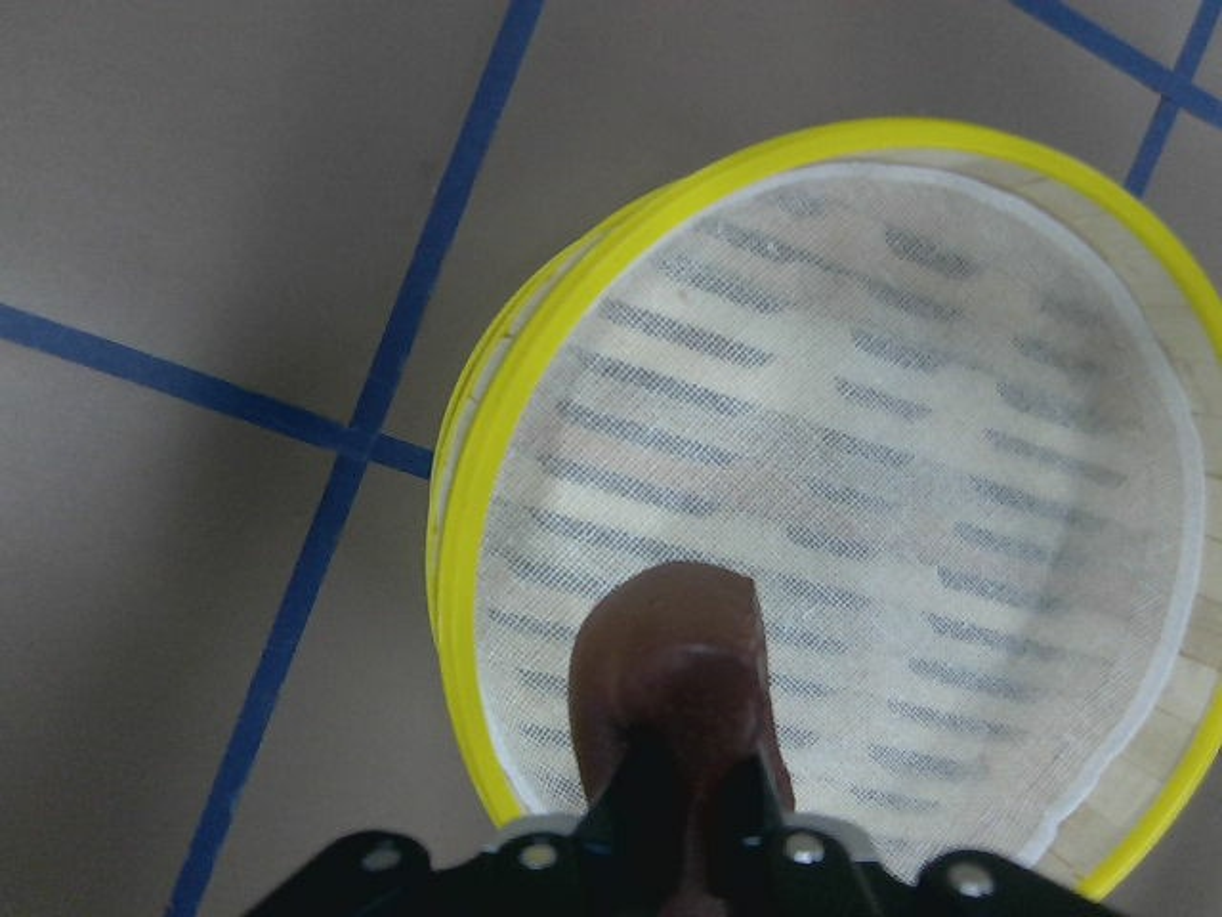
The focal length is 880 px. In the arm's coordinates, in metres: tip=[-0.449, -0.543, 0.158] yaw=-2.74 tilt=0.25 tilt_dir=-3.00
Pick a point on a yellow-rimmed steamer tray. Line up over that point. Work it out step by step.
Yellow-rimmed steamer tray: pixel (881, 367)
Going straight down, the gripper lands at: (591, 628)
Gap right in the picture ≈ 0.085 m
Gap up in the picture ≈ 0.067 m
Picture right, in the arm's axes = (cos(yaw), sin(yaw)) = (cos(-2.74), sin(-2.74)) = (-0.920, -0.391)
Picture up, in the arm's axes = (-sin(yaw), cos(yaw)) = (0.391, -0.920)
Move = gap right × picture right + gap up × picture up = 0.085 × (-0.920, -0.391) + 0.067 × (0.391, -0.920) = (-0.052, -0.095) m
Target = tip + move = (-0.449, -0.543) + (-0.052, -0.095) = (-0.501, -0.638) m
Length of the move = √((-0.052)² + (-0.095)²) = 0.108 m
Already lined up (within 0.02 m)? 0.108 ≥ 0.02, so no
